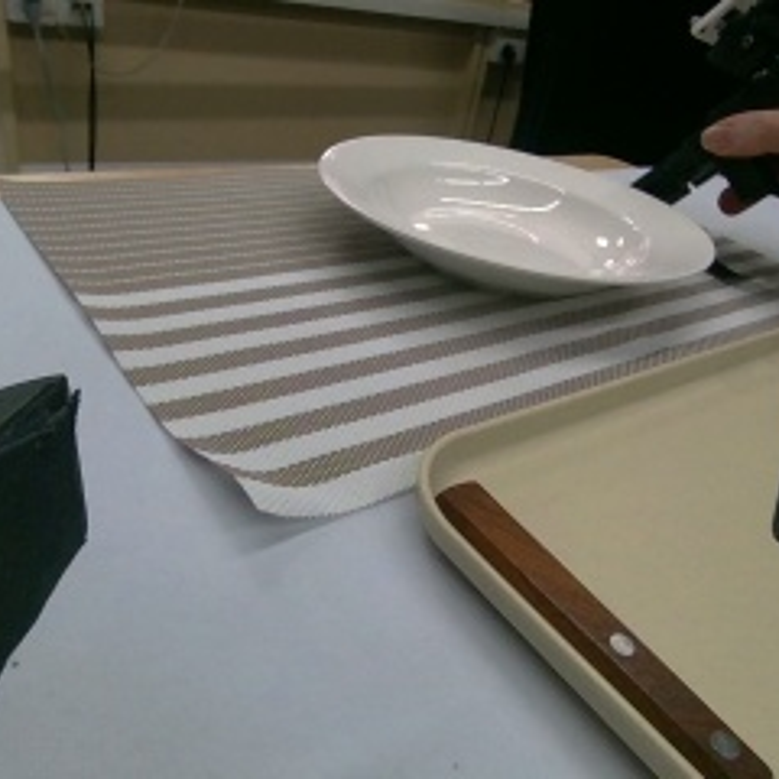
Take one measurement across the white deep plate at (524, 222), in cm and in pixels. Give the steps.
Actual span ~ 19.2 cm
Opposite edges: (323, 174), (701, 269)
Span in pixels = sqrt((701 - 323)**2 + (269 - 174)**2) = 390 px
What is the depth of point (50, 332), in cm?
26.2
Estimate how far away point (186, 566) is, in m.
0.18
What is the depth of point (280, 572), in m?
0.18
